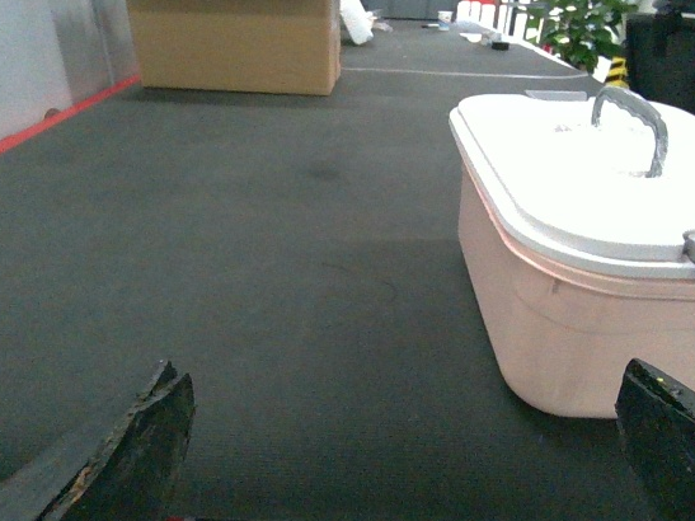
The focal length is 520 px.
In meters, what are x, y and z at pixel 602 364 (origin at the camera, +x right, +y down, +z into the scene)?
(0.162, 0.066, 0.319)

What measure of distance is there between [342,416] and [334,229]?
0.289 meters

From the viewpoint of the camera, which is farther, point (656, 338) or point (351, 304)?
point (351, 304)

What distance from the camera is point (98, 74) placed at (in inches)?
47.29

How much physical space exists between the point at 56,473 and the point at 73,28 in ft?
4.222

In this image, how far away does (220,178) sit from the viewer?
76.3 centimetres

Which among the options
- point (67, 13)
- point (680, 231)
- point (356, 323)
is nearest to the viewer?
point (680, 231)

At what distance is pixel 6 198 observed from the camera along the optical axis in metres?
0.687

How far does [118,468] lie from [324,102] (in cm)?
115.4

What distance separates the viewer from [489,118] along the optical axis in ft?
1.535

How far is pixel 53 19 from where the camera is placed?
104.3cm

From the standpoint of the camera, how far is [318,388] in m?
0.397

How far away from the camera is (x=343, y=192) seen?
0.724 m

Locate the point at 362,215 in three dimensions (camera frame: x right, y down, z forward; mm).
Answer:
(19, -58, 660)

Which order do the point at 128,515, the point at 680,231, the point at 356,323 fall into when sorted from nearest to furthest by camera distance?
1. the point at 128,515
2. the point at 680,231
3. the point at 356,323

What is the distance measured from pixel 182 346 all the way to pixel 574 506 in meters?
0.323

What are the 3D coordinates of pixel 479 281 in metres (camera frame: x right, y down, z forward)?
(0.117, 0.019, 0.454)

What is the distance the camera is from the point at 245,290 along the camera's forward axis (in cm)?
50.9

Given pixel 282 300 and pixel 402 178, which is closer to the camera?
pixel 282 300

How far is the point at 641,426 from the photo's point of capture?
92 millimetres

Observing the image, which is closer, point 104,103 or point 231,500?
point 231,500

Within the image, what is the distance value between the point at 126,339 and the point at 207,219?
0.775 ft

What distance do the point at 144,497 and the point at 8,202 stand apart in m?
0.735
